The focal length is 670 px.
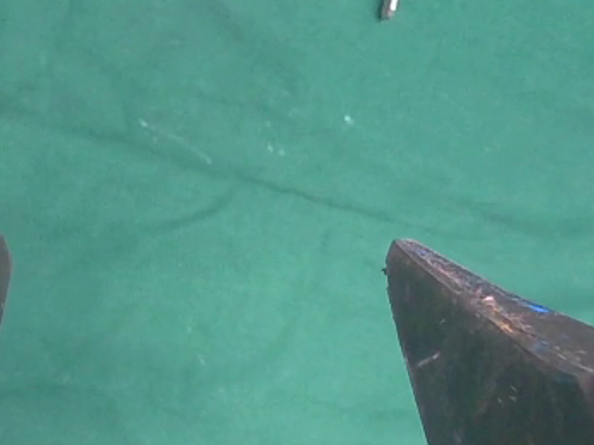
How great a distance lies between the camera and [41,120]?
23.5 cm

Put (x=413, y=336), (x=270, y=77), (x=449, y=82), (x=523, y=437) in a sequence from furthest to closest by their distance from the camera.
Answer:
(x=449, y=82), (x=270, y=77), (x=413, y=336), (x=523, y=437)

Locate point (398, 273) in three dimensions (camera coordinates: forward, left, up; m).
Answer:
(0.149, -0.021, -0.011)

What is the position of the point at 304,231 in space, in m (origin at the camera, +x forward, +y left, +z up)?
(0.267, -0.002, -0.003)

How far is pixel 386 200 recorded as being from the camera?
0.905ft

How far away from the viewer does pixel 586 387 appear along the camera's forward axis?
80 millimetres

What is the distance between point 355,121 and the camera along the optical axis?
270 mm

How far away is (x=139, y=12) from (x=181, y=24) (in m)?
0.02

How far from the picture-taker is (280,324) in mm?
267

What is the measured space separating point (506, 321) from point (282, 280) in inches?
6.61

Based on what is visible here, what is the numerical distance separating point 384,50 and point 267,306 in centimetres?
11.2

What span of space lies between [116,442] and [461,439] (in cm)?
17.3

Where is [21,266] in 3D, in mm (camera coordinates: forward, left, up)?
(237, 101, -17)

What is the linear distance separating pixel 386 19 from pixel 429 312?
0.17m

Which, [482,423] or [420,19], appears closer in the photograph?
[482,423]

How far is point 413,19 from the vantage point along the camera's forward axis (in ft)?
0.90

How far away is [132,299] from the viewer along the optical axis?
0.25m

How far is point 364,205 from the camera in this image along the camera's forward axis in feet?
0.90

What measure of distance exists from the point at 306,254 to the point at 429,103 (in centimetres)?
8.0

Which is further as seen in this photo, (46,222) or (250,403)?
(250,403)

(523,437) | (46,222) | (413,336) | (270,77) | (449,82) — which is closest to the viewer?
(523,437)

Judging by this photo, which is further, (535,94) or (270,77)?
(535,94)

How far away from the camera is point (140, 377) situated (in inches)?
9.96
